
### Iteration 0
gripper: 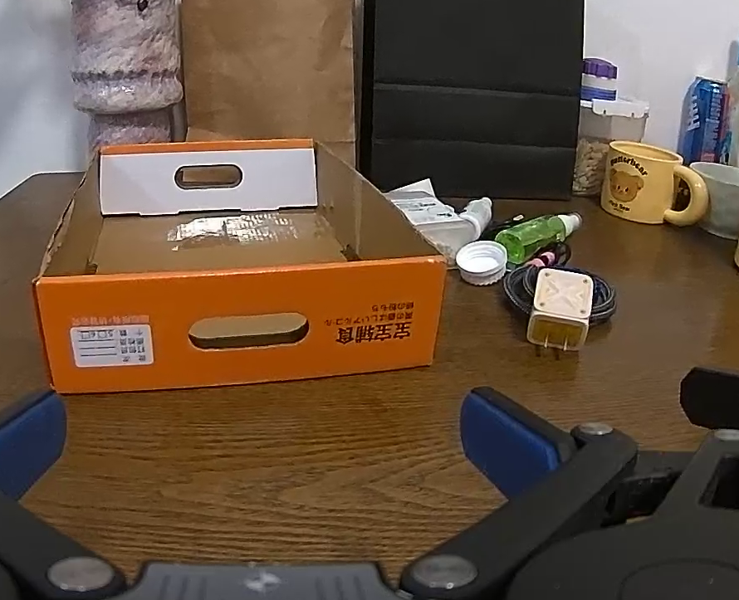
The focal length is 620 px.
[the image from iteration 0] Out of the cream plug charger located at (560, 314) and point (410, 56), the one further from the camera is point (410, 56).

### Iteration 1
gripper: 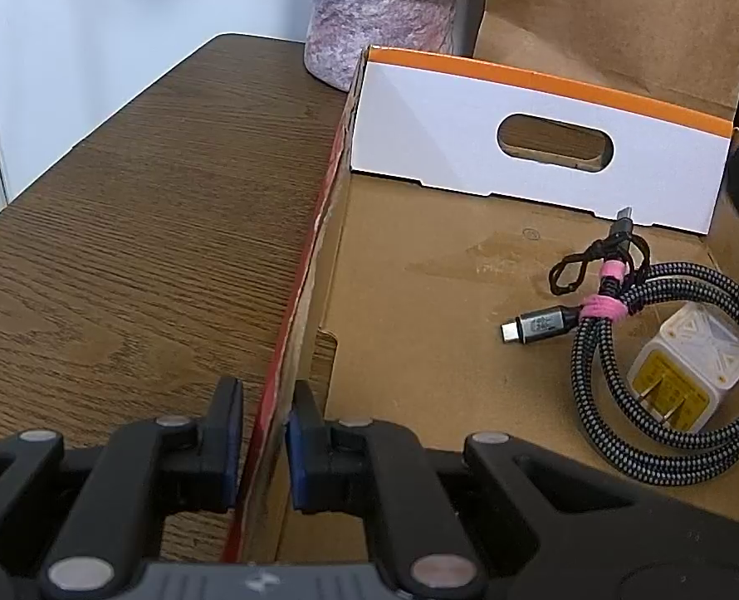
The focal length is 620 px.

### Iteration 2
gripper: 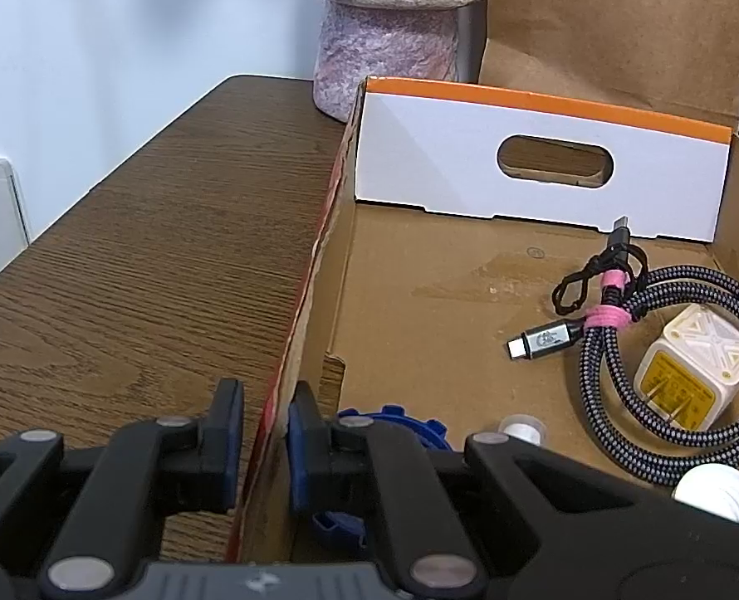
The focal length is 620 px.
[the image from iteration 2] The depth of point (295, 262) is thirty-two centimetres.
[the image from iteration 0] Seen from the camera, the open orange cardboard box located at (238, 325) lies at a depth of thirty-five centimetres.
